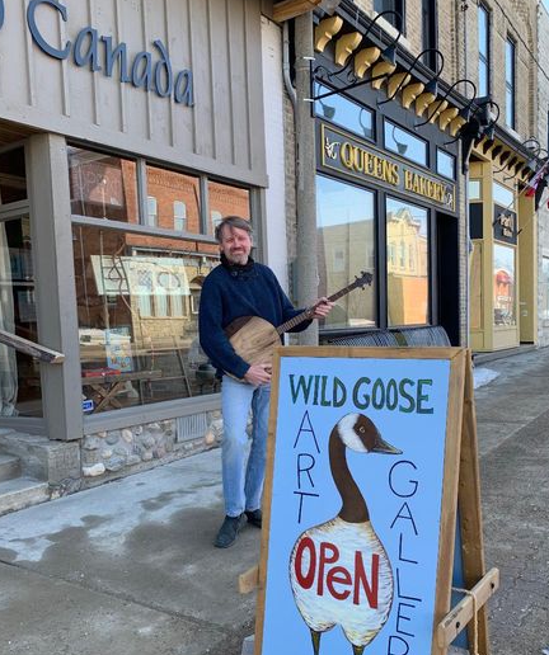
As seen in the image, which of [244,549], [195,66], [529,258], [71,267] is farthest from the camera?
[529,258]

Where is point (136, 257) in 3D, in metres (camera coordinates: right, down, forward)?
(-1.22, -0.63, 5.27)

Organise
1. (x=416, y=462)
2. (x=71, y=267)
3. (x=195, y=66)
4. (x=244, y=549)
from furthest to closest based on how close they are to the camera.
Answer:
1. (x=195, y=66)
2. (x=71, y=267)
3. (x=244, y=549)
4. (x=416, y=462)

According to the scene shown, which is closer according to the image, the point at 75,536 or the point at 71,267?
the point at 75,536

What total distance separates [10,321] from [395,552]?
4.00 metres

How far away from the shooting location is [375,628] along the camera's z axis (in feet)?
6.37

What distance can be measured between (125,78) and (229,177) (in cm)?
143

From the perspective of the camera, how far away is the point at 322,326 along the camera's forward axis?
24.7 feet

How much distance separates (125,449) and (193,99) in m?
3.21

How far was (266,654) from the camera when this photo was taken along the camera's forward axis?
2127 millimetres

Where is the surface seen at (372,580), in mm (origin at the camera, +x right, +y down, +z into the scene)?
(325, 838, 1963)

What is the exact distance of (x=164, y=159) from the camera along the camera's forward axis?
17.1ft

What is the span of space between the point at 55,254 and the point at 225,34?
3.03m

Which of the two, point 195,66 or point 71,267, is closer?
point 71,267

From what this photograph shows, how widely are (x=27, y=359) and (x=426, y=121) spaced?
755cm

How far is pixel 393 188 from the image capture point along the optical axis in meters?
8.85

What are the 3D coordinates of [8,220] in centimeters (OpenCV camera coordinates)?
(-213, -86, 473)

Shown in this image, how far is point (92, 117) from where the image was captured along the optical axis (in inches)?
181

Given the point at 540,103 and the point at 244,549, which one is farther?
the point at 540,103

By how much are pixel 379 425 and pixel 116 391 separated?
11.5ft

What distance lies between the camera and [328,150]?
7.18 meters

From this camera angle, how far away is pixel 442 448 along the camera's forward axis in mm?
1858

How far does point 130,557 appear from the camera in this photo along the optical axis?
129 inches
